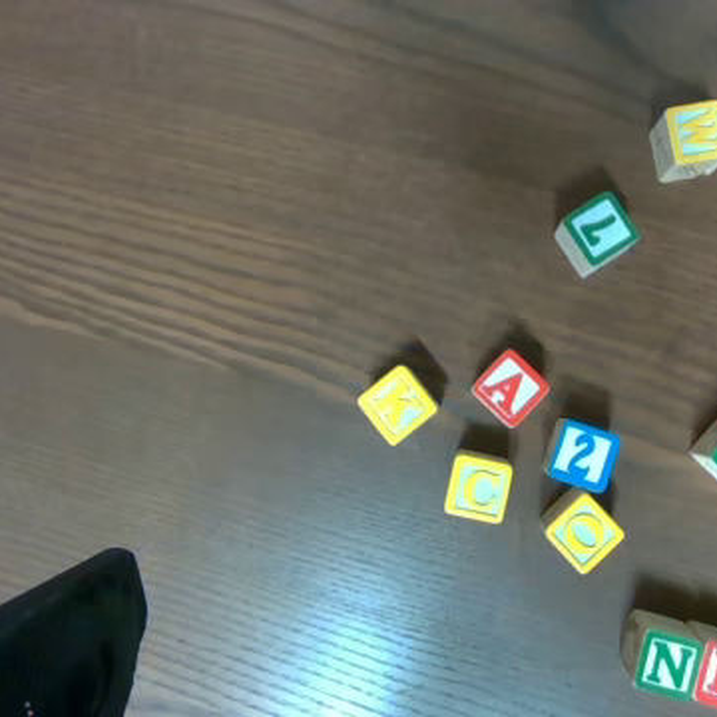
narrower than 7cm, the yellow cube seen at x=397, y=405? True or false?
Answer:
True.
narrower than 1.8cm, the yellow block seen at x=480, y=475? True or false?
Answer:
False.
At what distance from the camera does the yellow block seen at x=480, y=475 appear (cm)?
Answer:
32.4cm.
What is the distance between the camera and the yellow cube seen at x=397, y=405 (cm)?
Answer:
32.7cm.
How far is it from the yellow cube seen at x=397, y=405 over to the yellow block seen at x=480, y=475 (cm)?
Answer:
5.4cm.
